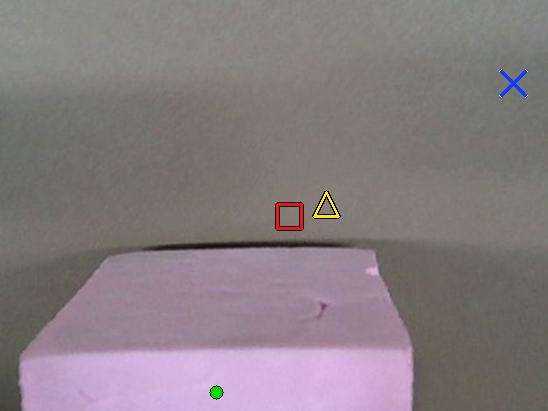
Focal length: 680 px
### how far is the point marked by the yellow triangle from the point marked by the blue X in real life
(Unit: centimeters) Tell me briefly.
About 5.6 centimeters.

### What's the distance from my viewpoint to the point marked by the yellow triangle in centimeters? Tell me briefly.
17.4 centimeters or so.

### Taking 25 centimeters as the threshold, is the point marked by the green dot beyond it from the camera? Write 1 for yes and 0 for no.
0

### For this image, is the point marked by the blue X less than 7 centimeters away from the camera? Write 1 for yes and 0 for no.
0

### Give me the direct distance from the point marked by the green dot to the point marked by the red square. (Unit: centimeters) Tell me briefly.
My estimate is 7.2 centimeters.

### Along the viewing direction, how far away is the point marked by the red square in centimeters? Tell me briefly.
Roughly 17.5 centimeters from the viewpoint.

